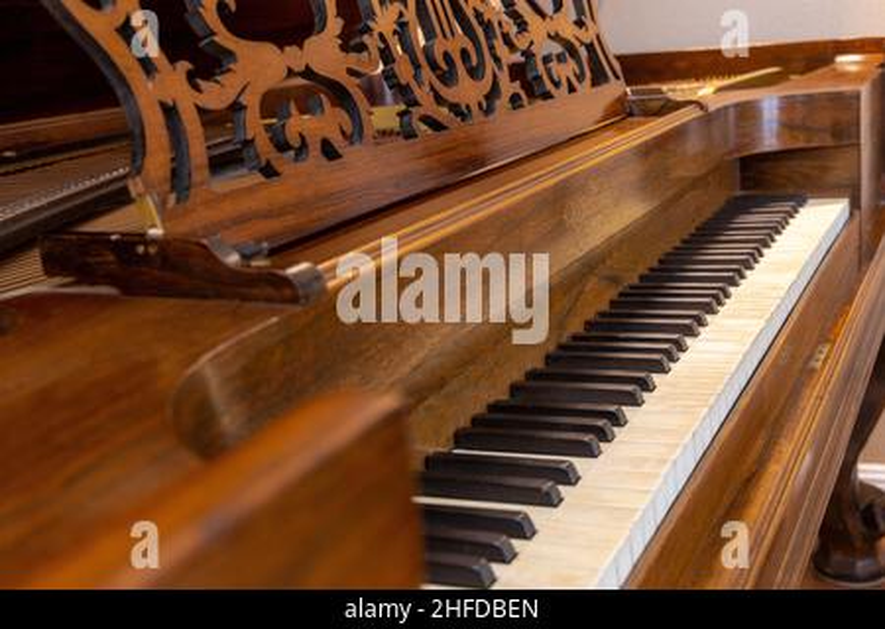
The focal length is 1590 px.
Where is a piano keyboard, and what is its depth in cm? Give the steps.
Location: (620, 409)
Opposite edges: (455, 582), (821, 201)
Size in the image = sqrt((821 - 455)^2 + (582 - 201)^2) = 528 px
Actual size: about 52.0 cm
Distance from the camera = focal length * actual size / size in the image = 1590 * 52.0 / 528 = 156.6 cm
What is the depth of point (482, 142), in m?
1.780
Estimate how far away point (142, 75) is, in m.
1.332
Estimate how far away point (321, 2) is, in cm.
154.3
